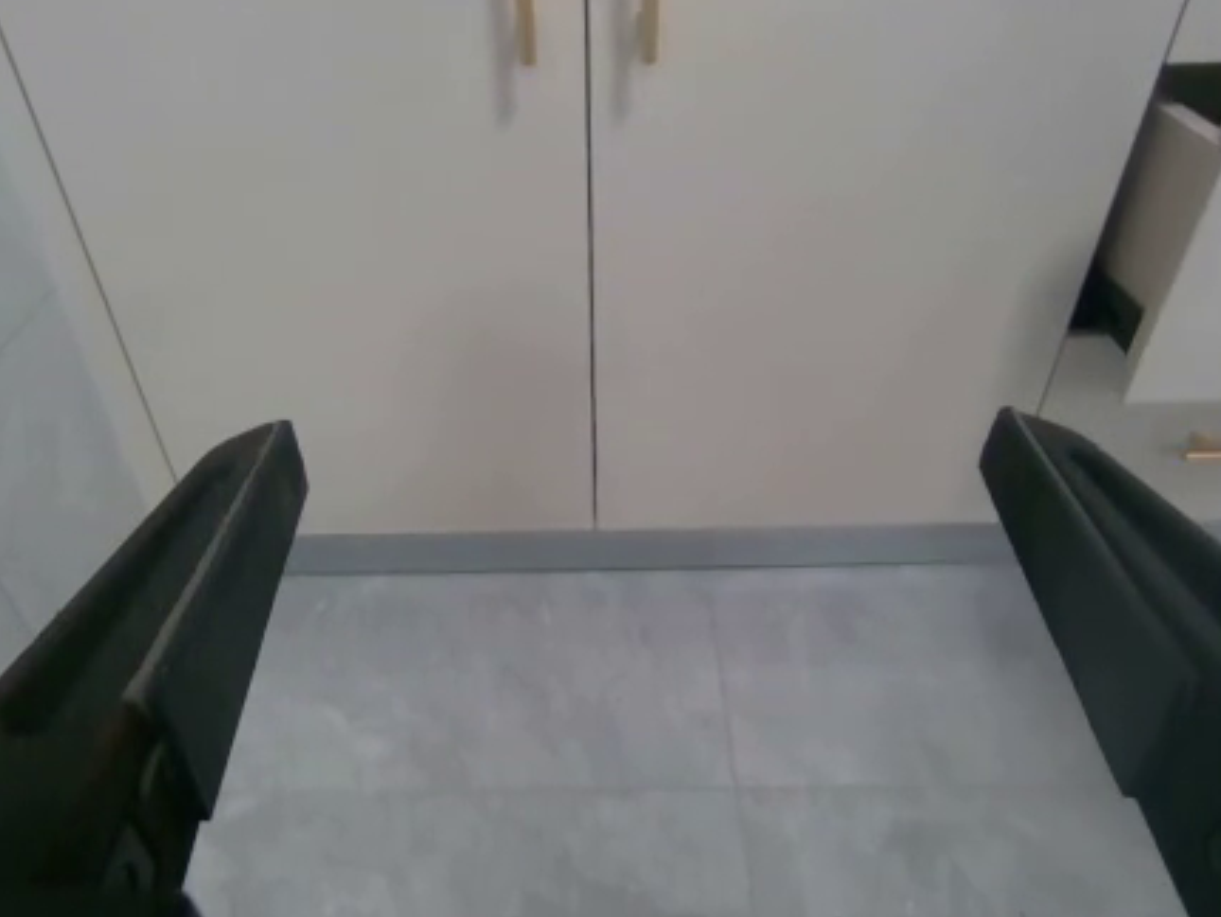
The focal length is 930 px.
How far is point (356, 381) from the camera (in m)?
0.834
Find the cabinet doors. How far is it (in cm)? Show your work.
Position in the image: (572, 197)
Edges: (87, 250), (589, 244)
Size in the image = √((589 − 87)² + (250 − 244)²) = 502 px
True size ≈ 40.6 cm
Distance from the camera = focal length × true size ÷ size in the image = 930 × 40.6 ÷ 502 = 75.2 cm
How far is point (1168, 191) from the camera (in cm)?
67.8
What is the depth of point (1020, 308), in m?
0.789
